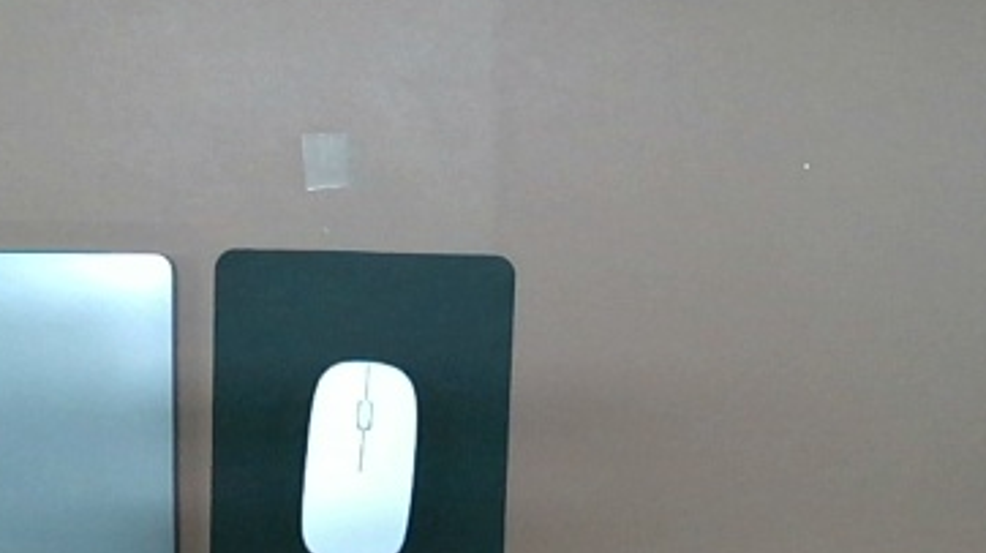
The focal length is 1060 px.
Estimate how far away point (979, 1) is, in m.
0.58
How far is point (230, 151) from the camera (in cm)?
57.1
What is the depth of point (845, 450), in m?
0.60
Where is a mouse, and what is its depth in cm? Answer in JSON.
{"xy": [360, 459], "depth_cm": 57.9}
